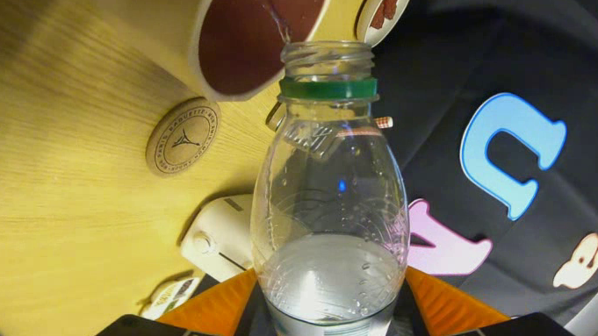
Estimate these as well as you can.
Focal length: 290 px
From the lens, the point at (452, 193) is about 0.63 meters away.
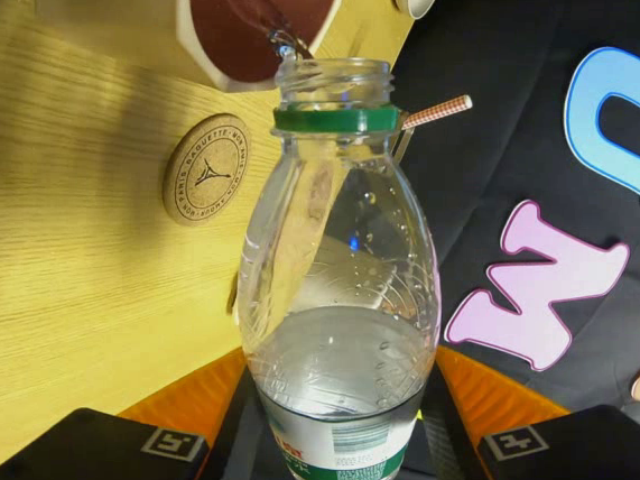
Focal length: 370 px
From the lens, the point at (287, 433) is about 0.11 meters away.
